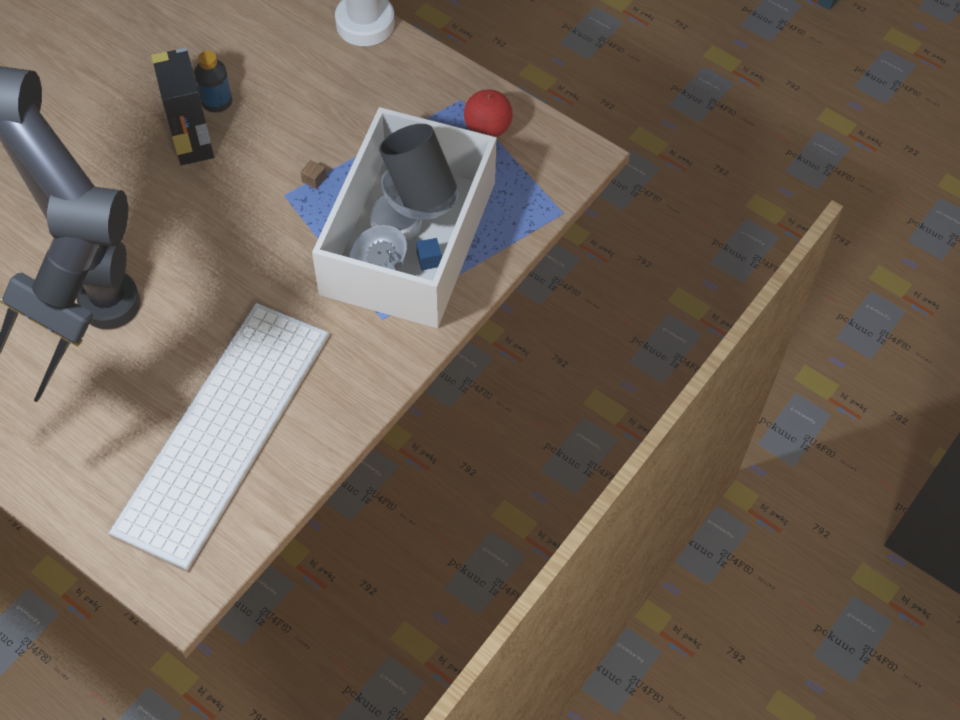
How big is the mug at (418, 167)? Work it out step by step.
Real size ≈ 14.1 cm
Opposite edges: (401, 128), (436, 206)
Size in pixels = √((436 − 401)² + (206 − 128)²) = 85 px
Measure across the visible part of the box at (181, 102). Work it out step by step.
Real size ≈ 18.9 cm
Opposite edges: (169, 51), (196, 161)
Size in pixels = √((196 − 169)² + (161 − 51)²) = 113 px
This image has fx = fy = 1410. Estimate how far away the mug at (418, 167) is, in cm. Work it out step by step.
Depth = focal length × real size / size in pixels = 1410 × 14.1 / 85 = 233.9 cm
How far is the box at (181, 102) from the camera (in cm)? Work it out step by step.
Depth = focal length × real size / size in pixels = 1410 × 18.9 / 113 = 235.8 cm
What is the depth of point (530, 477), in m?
3.02
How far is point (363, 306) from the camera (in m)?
2.24
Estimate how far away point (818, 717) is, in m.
2.77
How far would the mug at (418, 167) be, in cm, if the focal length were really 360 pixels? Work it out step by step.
Depth = focal length × real size / size in pixels = 360 × 14.1 / 85 = 59.7 cm
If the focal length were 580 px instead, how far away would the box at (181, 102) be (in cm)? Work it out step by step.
Depth = focal length × real size / size in pixels = 580 × 18.9 / 113 = 97.0 cm
